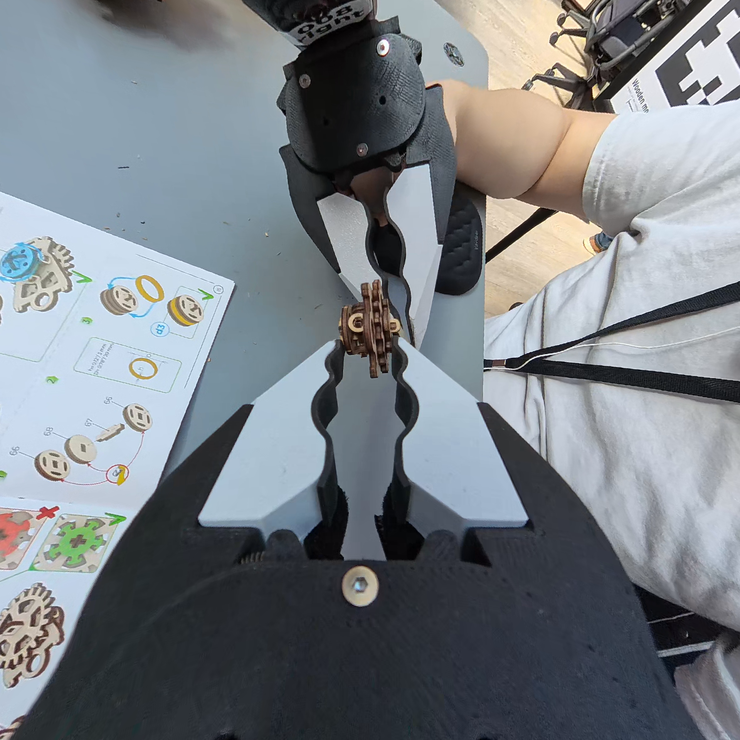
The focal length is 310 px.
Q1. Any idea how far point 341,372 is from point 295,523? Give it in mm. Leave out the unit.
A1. 70

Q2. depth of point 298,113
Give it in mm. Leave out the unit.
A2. 160

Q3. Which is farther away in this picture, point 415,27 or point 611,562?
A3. point 415,27

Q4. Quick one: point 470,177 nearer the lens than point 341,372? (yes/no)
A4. No

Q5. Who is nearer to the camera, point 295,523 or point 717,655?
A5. point 295,523

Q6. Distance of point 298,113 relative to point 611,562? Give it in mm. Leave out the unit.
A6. 213

